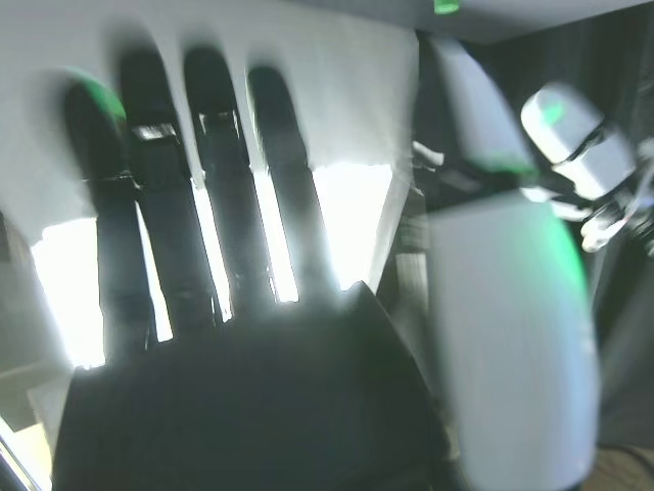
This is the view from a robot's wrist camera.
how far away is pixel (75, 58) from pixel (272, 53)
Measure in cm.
21.9 centimetres

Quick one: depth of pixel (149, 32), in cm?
32.5 centimetres

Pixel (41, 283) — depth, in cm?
34.7 centimetres

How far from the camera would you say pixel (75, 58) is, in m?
0.297 metres

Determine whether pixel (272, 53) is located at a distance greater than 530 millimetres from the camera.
Nope

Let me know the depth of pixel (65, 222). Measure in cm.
33.9 centimetres

